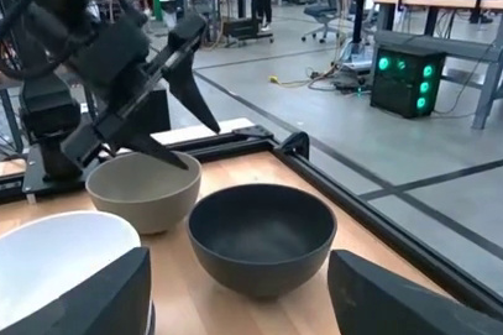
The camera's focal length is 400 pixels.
1. Could you work out how far sideways the hand needs to shift to line up with the black bowl seen at [261, 225]?
(a) left: 6.5 cm
(b) right: 6.5 cm
(b) right: 6.5 cm
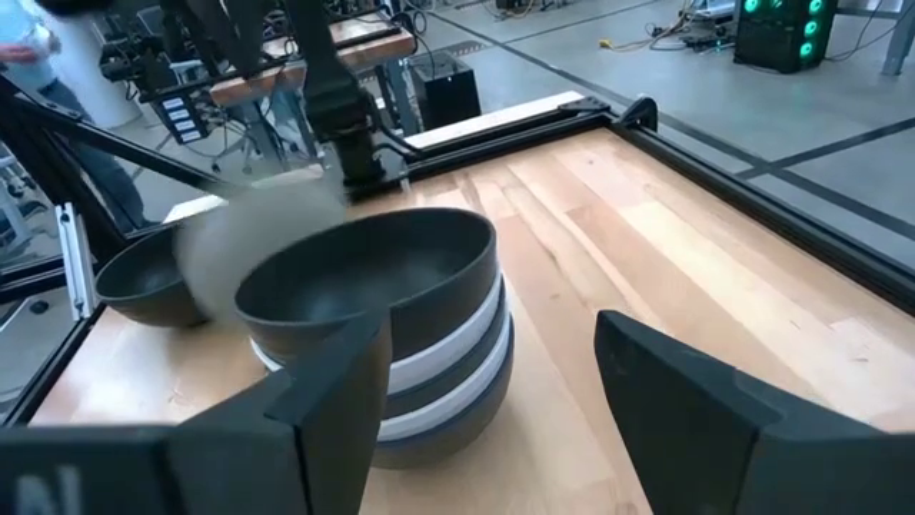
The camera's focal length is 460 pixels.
2. Could you work out how far sideways the hand needs to shift to line up with the top black bowl seen at [402, 259]?
(a) left: 5.2 cm
(b) right: 5.2 cm
(a) left: 5.2 cm
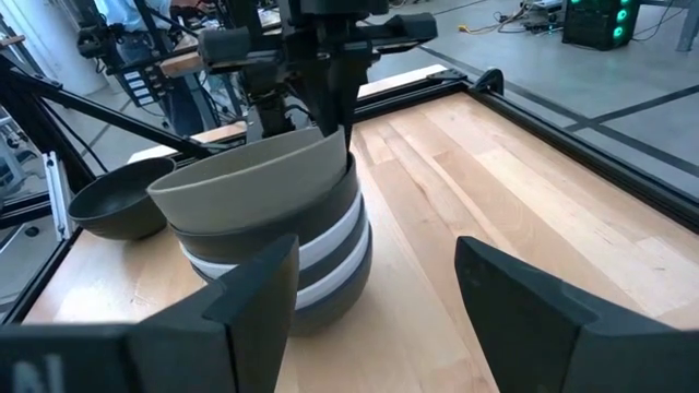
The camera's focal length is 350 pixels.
3. Could you work out how far sideways the hand needs to shift to line up with the black bowl seen at [127, 223]?
(a) right: 28.9 cm
(b) left: 28.9 cm
(b) left: 28.9 cm
